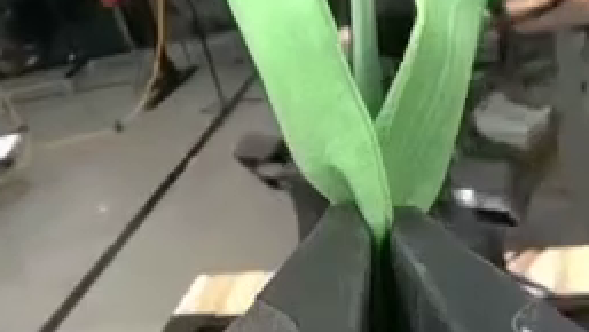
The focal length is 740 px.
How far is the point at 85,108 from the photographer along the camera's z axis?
511.5 cm

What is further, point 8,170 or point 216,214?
point 8,170

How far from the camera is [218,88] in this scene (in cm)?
466.0

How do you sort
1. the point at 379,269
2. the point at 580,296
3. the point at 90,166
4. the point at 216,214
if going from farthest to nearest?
the point at 90,166 > the point at 216,214 > the point at 580,296 > the point at 379,269

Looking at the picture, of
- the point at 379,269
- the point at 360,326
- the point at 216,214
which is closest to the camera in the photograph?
the point at 360,326

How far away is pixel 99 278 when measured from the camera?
2.979 m

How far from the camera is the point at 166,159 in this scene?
12.911 feet

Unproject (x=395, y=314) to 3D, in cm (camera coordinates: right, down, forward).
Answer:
(1.2, 1.8, 9.2)

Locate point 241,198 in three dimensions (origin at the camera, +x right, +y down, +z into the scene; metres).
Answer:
(-0.229, 0.136, 3.281)

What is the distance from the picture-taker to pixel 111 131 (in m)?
4.556

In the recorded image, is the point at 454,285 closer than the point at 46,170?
Yes

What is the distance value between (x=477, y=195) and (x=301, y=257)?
344 mm

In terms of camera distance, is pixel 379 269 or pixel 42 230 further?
pixel 42 230

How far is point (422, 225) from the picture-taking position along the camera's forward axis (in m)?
0.098

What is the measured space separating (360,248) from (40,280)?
320.7 centimetres

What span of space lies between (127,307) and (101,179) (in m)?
1.321

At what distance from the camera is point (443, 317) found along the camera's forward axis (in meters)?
0.073

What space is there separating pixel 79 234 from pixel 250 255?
968 millimetres

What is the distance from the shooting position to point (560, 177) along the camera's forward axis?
2672 mm

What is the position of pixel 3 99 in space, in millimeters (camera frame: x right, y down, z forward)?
(-2129, -491, 5440)

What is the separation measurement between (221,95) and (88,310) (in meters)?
2.102

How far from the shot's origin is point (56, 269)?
10.282 ft
